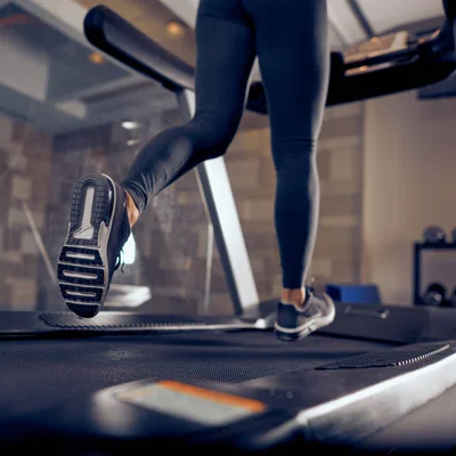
1. What distance is the dumbbell rack from the camera at? Use a full sentence.
As far as I can tell, the dumbbell rack is 3.59 meters from the camera.
2. Give me the depth of the orange stripe on treadmill at [213, 396]. Use a full sentence.
In this image, the depth of the orange stripe on treadmill at [213, 396] is roughly 0.69 meters.
3. Let me know the length of the black running shoe at [92, 243]. Use a full sentence.
The estimate for the length of the black running shoe at [92, 243] is 0.23 meters.
4. How broad is the black running shoe at [92, 243]? Use a full sentence.
The width of the black running shoe at [92, 243] is 0.09 meters.
5. How wide is the metal pole at [224, 220] from the gripper's point of view? Use a full sentence.
To fit around the metal pole at [224, 220], the fingers should spread 0.08 meters.
6. Taking depth into account, what's the distance between the dumbbell rack at [418, 261] and the orange stripe on treadmill at [213, 396]? Use a full sentence.
The distance from the dumbbell rack at [418, 261] to the orange stripe on treadmill at [213, 396] is 3.18 meters.
7. Farther one, the black running shoe at [92, 243] or the treadmill handle grip at [136, 49]? Use a full sentence.
Of the pair the black running shoe at [92, 243] and the treadmill handle grip at [136, 49], the one farther out is the treadmill handle grip.
